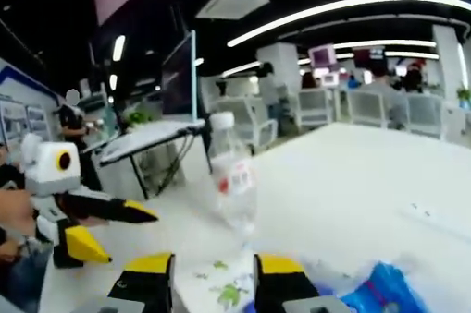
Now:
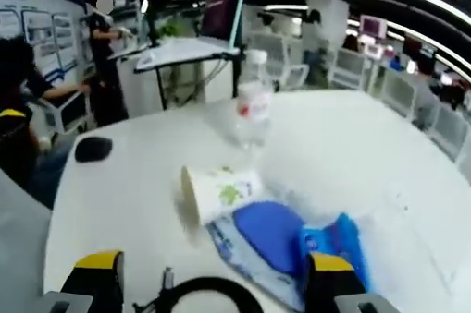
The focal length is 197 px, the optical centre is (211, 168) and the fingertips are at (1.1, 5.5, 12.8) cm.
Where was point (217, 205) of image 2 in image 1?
[219, 311]
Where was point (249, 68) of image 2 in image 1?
[217, 137]
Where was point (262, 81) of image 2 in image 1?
[234, 148]
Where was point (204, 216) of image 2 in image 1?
out of view
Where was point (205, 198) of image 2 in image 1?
[202, 309]
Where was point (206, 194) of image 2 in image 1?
[201, 303]
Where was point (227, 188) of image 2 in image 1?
[225, 289]
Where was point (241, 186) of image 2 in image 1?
[242, 280]
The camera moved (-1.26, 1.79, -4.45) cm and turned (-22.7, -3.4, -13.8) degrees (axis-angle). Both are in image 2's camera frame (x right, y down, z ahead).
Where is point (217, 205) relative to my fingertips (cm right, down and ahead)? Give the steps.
Same point in image 1: (219, 311)
Lens distortion: too large to triangulate
Depth by eye ~ 20.7 cm
Right of the camera = (x - centre x) * depth / focal length = (217 - 211) * 20.7 / 197 = 0.6 cm
Down from the camera = (y - centre y) * depth / focal length = (205 - 168) * 20.7 / 197 = 3.9 cm
From the fingertips = (right, down, depth) - fingertips = (0.6, 3.9, 20.7) - (1.1, 5.5, 12.8) = (-0.5, -1.6, 7.9) cm
Between the fingers? no
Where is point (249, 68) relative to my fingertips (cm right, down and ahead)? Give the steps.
Same point in image 1: (217, 137)
Lens distortion: too large to triangulate
Depth by eye ~ 27.8 cm
Right of the camera ~ 6.0 cm
Down from the camera ~ -15.9 cm
From the fingertips = (right, down, depth) - fingertips = (6.0, -15.9, 27.8) - (1.1, 5.5, 12.8) = (4.9, -21.4, 15.0) cm
Between the fingers? no
